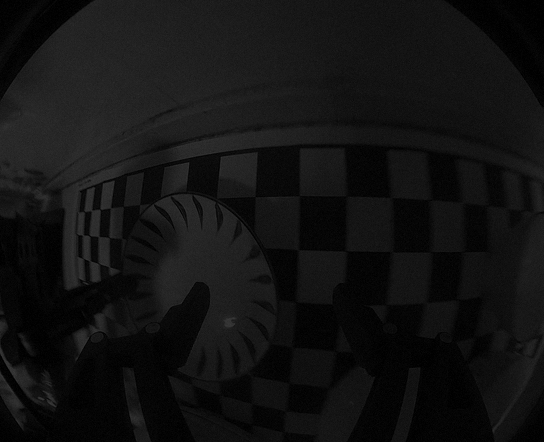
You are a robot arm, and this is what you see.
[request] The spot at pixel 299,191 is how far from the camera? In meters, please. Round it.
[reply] 0.15 m.
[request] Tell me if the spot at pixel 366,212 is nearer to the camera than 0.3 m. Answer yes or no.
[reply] Yes.
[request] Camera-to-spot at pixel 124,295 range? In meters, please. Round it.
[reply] 0.19 m.
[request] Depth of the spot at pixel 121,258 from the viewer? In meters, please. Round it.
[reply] 0.21 m.
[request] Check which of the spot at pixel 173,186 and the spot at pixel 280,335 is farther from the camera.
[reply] The spot at pixel 173,186.
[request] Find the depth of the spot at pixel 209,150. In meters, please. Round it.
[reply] 0.17 m.
